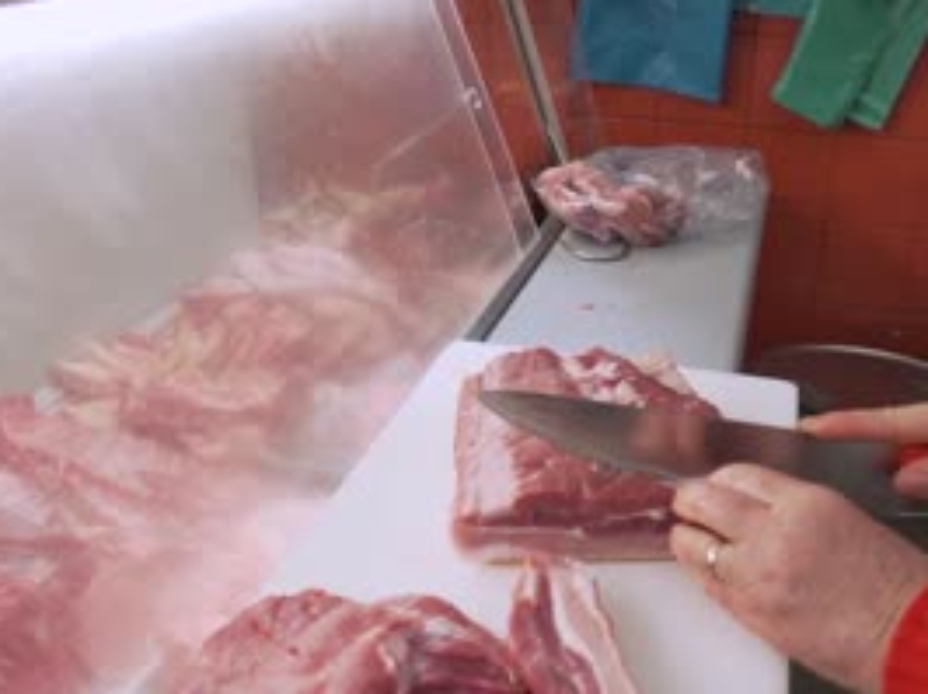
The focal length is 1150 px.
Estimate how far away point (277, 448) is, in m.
0.702
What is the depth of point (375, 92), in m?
0.957
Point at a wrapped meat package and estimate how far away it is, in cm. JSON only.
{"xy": [654, 190], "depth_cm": 117.5}
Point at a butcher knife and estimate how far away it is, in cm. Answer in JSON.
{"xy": [744, 448], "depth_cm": 64.5}
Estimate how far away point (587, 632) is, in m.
0.550
